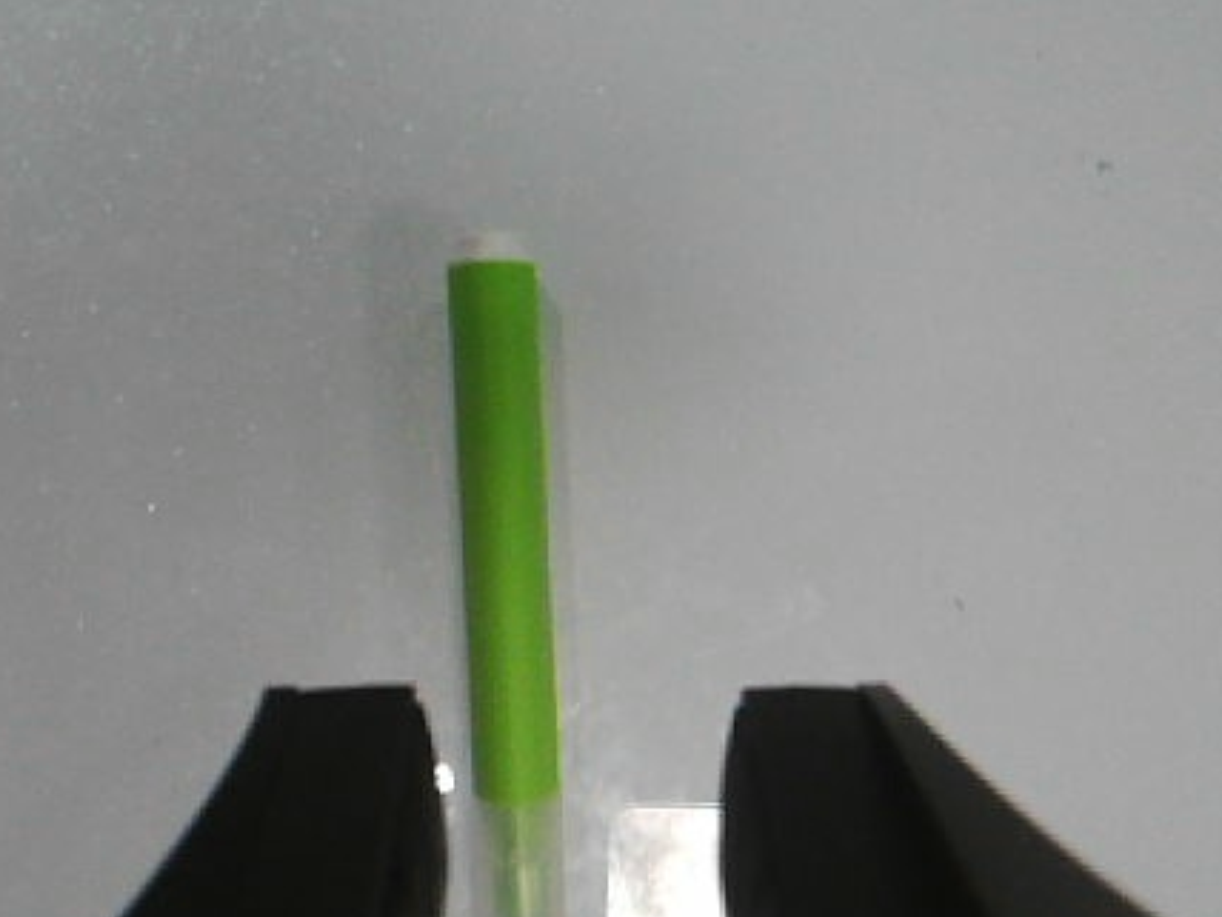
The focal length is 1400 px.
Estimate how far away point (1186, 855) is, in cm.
25.8
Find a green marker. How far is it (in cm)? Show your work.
Location: (495, 324)
Endpoints: (465, 619), (548, 614)
Apparent size = sqrt((548 - 465)**2 + (619 - 614)**2) = 83 px
True size ~ 1.4 cm
Depth = focal length * true size / apparent size = 1400 * 1.4 / 83 = 23.6 cm
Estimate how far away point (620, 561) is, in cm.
25.6
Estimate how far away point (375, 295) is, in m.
0.255
